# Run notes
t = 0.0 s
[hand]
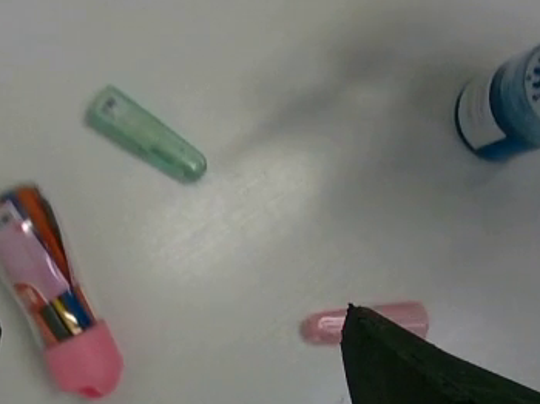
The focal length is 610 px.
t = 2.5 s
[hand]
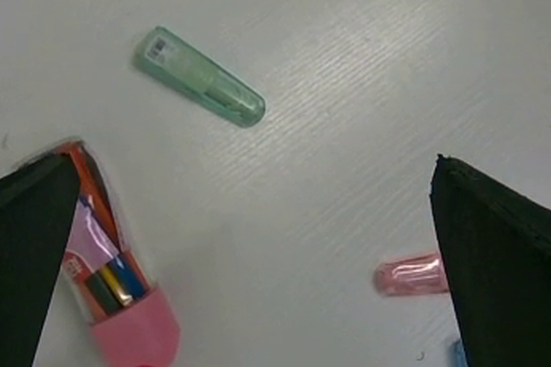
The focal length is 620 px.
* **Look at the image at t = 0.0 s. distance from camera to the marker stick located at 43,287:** 13.6 inches.
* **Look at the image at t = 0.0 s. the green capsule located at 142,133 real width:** 1.1 inches.
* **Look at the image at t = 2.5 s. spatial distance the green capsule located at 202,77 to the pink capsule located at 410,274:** 6.9 inches.
